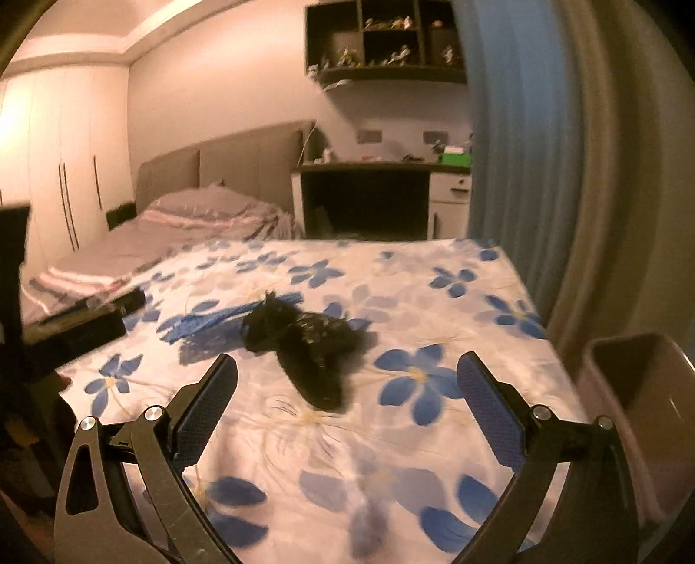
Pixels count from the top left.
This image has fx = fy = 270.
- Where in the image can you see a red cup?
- can't see any red cup
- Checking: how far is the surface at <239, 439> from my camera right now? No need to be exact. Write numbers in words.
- eighteen centimetres
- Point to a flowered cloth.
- <391, 303>
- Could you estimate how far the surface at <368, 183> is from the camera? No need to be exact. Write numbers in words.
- one hundred fifty-two centimetres
